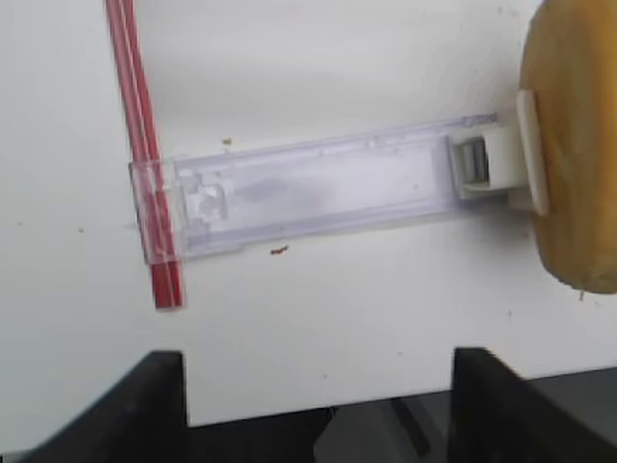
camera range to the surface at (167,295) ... 0.266 m.
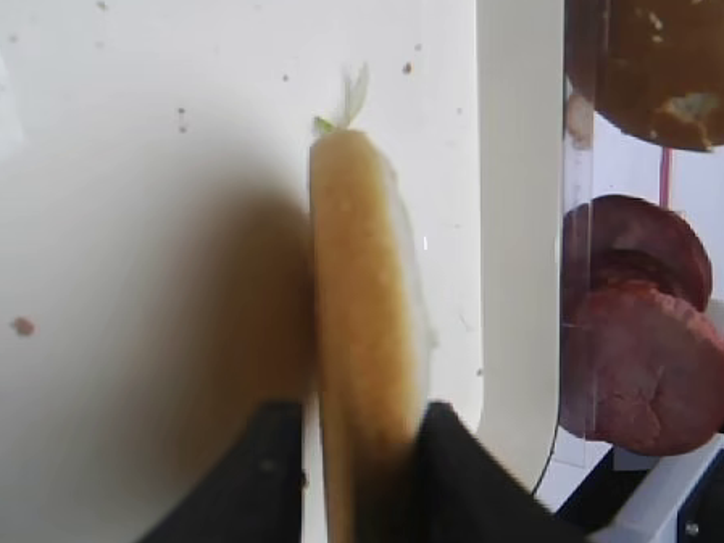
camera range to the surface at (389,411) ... 0.107 m.
